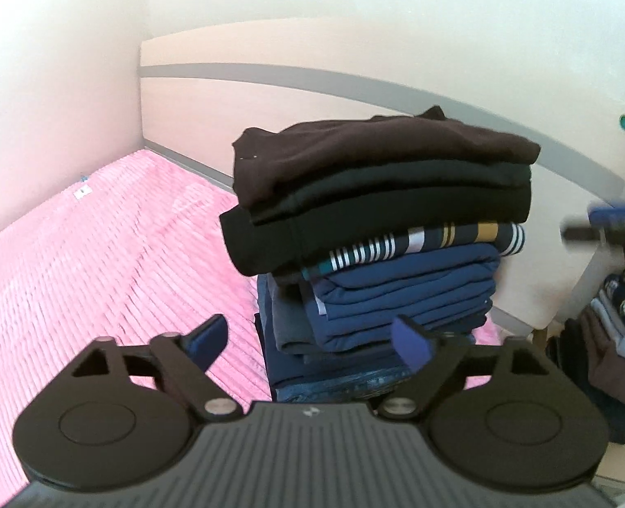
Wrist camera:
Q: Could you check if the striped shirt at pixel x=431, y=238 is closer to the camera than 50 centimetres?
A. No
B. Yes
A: B
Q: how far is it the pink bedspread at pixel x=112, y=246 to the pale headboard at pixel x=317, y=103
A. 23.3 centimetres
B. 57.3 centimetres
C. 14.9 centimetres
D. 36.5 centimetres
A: B
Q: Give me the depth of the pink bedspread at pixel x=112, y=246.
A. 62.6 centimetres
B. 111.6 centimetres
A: A
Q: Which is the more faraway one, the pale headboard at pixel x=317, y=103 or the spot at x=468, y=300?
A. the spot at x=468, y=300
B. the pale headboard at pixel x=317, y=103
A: B
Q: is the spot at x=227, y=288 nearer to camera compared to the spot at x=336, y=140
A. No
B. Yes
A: A
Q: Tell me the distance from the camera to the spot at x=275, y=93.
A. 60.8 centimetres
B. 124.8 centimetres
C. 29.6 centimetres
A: A
